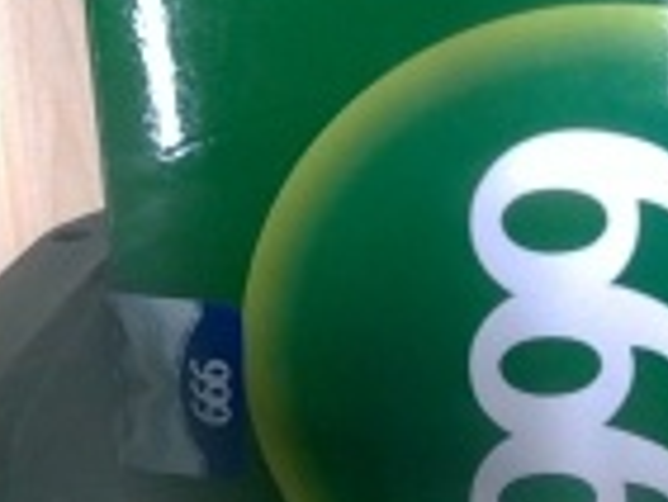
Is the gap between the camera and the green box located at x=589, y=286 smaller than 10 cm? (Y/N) Y
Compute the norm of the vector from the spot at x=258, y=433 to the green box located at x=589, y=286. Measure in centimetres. around 2.9 cm
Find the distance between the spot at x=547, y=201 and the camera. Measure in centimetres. around 7.4 cm
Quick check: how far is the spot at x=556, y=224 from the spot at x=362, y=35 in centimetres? around 2.0 cm
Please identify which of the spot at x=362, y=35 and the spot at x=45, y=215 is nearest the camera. the spot at x=362, y=35
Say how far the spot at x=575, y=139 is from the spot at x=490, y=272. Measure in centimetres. around 1.2 cm
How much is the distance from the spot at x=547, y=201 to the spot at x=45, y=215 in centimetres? around 26.4 cm
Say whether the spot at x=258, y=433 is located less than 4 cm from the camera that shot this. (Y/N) N
